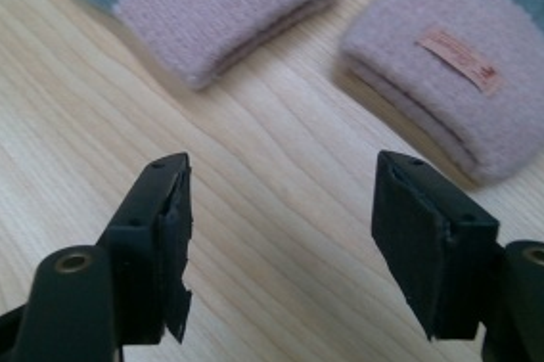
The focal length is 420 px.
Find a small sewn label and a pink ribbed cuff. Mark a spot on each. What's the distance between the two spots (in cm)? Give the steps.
Small sewn label: at (445, 45), depth ~ 15.2 cm
Pink ribbed cuff: at (493, 129), depth ~ 14.5 cm
Offset in the image plane ~ 3.4 cm
Depth offset = 15.2 - 14.5 = 0.7 cm
Distance = sqrt(offset in the image plane**2 + depth offset**2) = sqrt(3.4**2 + 0.7**2) = 3.5 cm
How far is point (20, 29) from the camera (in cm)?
17.6
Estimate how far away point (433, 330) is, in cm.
7.4
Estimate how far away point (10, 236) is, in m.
0.152
